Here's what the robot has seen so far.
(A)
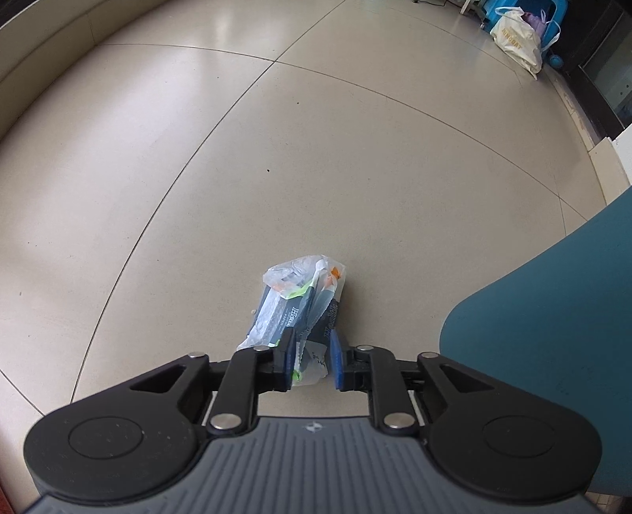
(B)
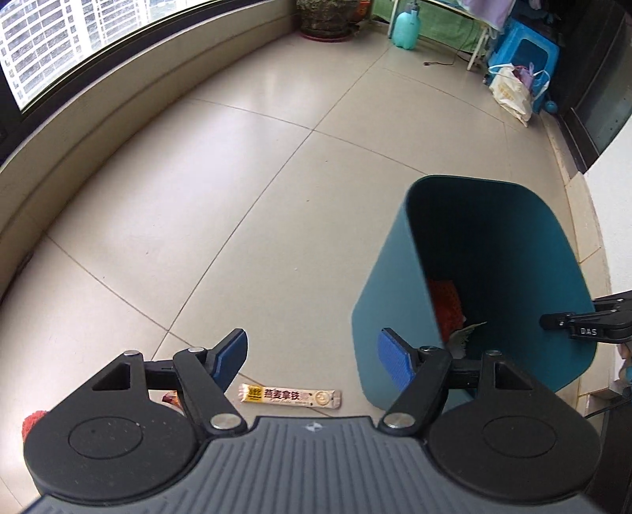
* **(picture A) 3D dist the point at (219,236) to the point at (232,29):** 47 centimeters.
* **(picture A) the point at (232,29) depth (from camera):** 43 centimeters.
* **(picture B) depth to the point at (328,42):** 103 centimeters.
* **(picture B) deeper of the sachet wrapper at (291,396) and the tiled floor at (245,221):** The tiled floor.
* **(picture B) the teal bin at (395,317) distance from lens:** 24 centimeters.
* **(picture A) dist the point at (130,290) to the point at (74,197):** 15 centimeters.
